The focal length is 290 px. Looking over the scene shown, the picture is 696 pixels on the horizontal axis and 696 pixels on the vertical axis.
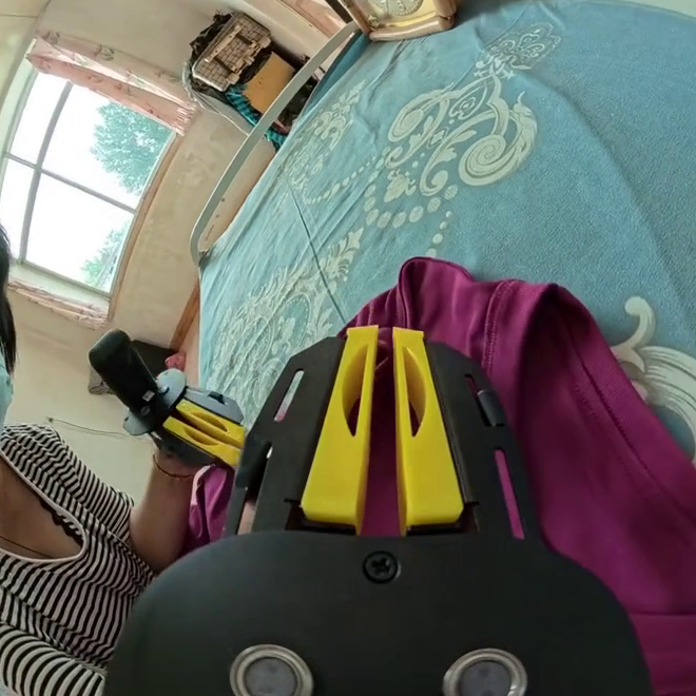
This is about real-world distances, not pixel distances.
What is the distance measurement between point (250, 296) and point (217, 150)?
318.5 centimetres

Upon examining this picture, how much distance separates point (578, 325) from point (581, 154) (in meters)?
0.16

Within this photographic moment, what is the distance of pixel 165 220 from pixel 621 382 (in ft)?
13.59

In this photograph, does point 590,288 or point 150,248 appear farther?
point 150,248

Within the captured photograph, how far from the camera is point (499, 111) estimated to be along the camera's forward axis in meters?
0.24

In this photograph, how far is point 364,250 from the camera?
0.36 meters

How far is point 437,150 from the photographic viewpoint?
0.31 meters

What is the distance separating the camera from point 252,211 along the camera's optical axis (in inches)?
31.51

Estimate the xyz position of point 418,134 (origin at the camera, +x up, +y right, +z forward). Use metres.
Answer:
(0.302, 0.092, 0.345)

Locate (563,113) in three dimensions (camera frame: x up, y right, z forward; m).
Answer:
(0.228, 0.201, 0.178)

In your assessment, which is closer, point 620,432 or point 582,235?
point 620,432

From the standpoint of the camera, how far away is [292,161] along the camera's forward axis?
2.271ft

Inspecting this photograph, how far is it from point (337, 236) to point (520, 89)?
0.32 metres

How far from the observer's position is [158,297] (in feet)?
12.42

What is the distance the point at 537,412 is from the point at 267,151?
11.977 feet

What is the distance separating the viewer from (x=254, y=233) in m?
0.73

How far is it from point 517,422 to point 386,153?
0.41 metres

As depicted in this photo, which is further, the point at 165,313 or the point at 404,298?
the point at 165,313

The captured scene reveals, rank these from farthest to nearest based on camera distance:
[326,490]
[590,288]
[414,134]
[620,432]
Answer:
[414,134] > [590,288] > [620,432] > [326,490]

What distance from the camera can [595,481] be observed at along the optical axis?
0.419 ft

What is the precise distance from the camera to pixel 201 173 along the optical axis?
283.3 centimetres

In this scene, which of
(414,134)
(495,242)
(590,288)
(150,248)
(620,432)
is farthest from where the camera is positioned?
(150,248)

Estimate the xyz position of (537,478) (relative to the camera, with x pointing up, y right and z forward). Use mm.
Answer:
(-86, 120, 155)
